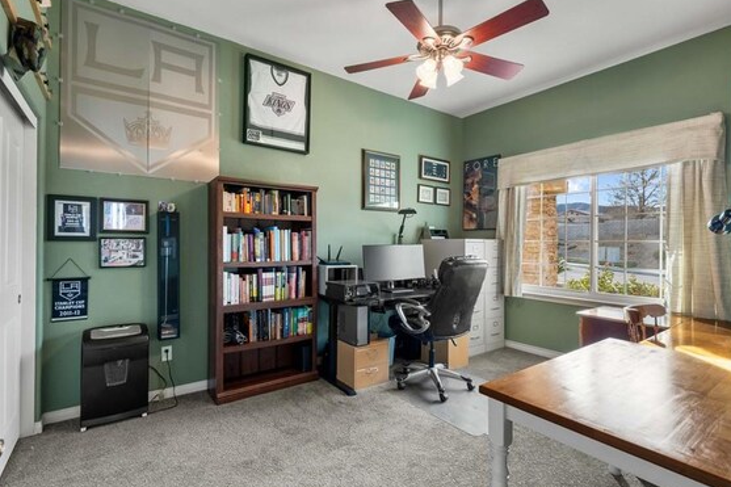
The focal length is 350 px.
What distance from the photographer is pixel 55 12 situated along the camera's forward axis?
2235mm

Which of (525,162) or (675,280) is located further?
(525,162)

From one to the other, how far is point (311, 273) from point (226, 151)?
1.30 meters

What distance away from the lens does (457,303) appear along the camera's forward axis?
2803 mm

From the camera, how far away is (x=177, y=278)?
2653mm

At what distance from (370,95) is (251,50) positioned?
1364 mm

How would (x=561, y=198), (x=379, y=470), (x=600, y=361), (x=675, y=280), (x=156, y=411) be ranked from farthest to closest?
(x=561, y=198), (x=675, y=280), (x=156, y=411), (x=379, y=470), (x=600, y=361)

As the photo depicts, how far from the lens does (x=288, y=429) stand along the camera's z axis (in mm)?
2277

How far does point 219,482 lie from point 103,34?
3054mm

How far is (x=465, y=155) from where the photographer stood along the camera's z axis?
4731 mm

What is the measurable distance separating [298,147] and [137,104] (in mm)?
1350

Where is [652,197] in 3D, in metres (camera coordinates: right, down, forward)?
(2.61, -0.42, 3.32)

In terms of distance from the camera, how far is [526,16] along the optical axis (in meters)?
1.85

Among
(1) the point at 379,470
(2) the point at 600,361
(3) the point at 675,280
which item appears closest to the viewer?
(2) the point at 600,361

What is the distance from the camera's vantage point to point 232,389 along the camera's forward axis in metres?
2.67

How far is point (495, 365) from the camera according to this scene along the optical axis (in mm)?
3620

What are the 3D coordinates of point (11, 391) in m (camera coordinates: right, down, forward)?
(-1.96, 0.82, 1.83)

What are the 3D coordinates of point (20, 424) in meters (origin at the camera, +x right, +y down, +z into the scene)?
(-2.11, 1.10, 2.02)

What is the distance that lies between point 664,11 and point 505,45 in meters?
1.06

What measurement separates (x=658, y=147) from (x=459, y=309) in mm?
2201

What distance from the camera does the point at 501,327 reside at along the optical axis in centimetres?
423

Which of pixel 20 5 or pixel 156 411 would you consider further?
pixel 156 411

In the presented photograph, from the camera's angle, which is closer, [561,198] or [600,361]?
[600,361]
